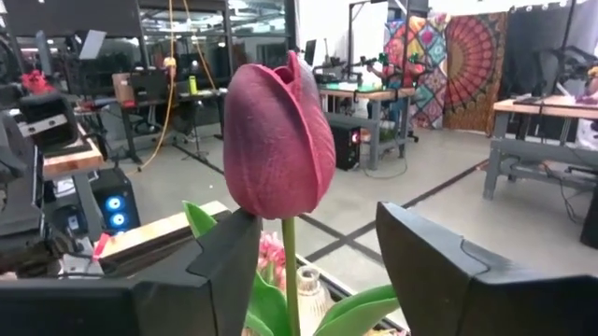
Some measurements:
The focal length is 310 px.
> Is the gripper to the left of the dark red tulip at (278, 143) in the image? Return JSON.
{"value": false}
